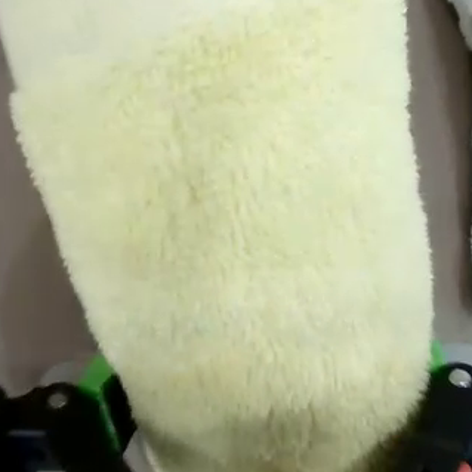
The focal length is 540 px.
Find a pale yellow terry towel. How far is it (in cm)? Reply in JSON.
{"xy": [203, 40], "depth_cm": 7.3}
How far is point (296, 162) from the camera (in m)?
0.08
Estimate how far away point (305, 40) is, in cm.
7.6
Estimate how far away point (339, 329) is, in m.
0.09
